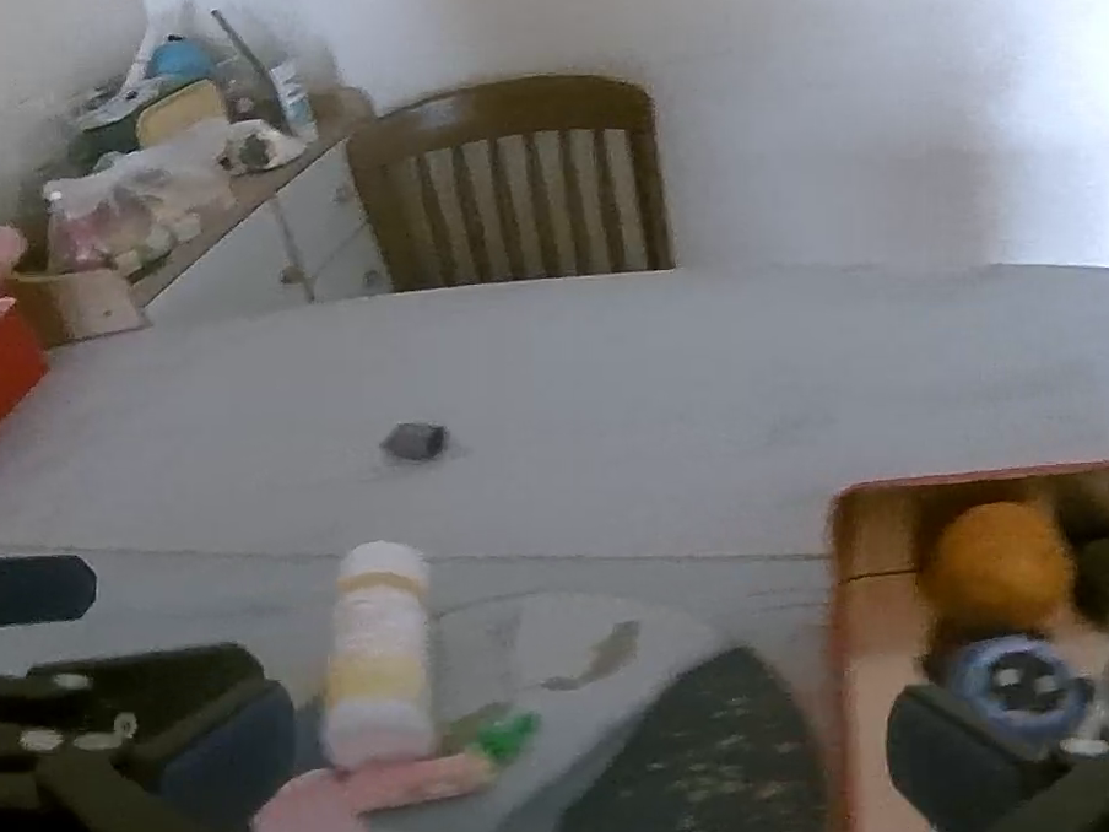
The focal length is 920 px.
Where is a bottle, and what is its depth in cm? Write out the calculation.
Pixel: (379, 657)
Endpoints: (330, 658), (427, 652)
Span in the image = √((427 - 330)² + (658 - 652)²) = 97 px
Real span ≈ 4.1 cm
Depth = focal length · real span / span in the image = 920 · 4.1 / 97 = 38.9 cm
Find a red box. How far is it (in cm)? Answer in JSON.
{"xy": [4, 363], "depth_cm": 75.2}
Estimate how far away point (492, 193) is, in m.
1.282
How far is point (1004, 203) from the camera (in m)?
1.175
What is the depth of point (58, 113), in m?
1.009
